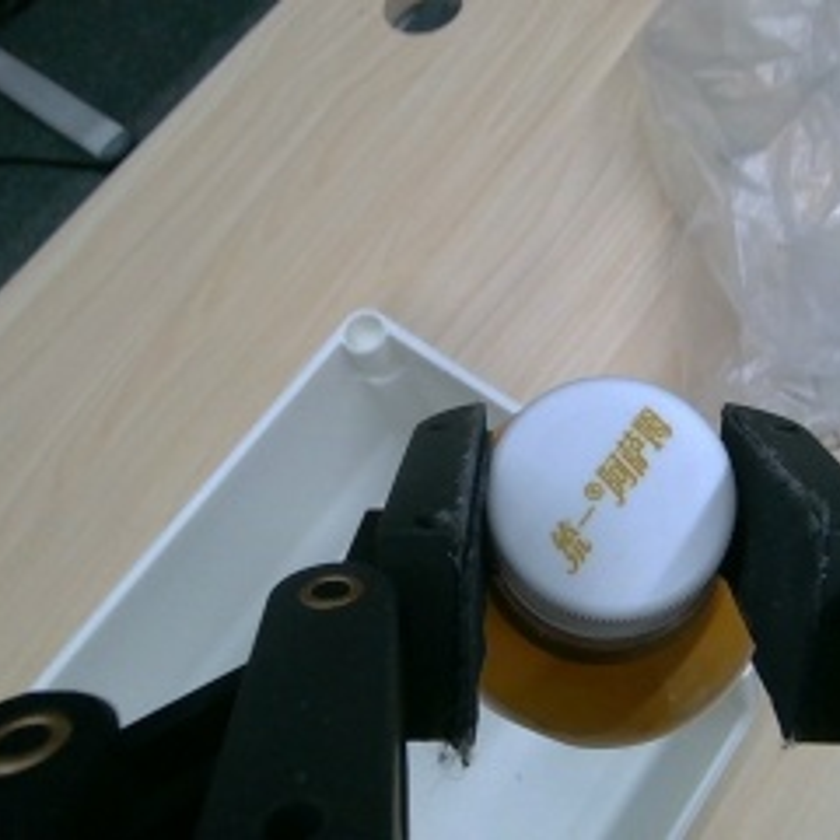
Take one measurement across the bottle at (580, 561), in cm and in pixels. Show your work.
Actual size: about 2.5 cm
Opposite edges: (498, 561), (719, 561)
Size in the image = 719 - 498 = 221 px
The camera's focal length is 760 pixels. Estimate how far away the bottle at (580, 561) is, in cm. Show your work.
Depth = focal length * actual size / size in the image = 760 * 2.5 / 221 = 8.6 cm
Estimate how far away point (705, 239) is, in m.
0.340
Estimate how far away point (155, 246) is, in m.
0.422
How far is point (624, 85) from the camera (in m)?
0.428
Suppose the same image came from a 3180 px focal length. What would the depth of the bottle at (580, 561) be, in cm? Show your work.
Depth = focal length * actual size / size in the image = 3180 * 2.5 / 221 = 36.0 cm
